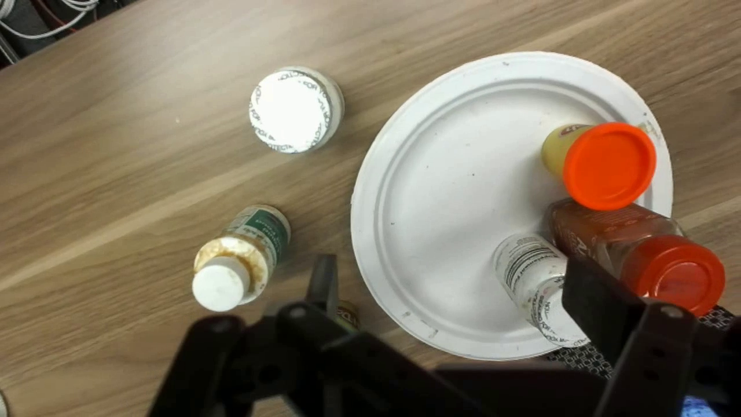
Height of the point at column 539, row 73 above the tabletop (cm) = 2.3
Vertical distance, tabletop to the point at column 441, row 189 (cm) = 0.0
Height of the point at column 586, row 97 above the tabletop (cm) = 1.6
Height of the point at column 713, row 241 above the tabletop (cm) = 0.0
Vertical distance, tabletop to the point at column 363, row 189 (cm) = 2.1
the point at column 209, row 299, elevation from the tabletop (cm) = 9.6
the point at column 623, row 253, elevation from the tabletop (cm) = 8.9
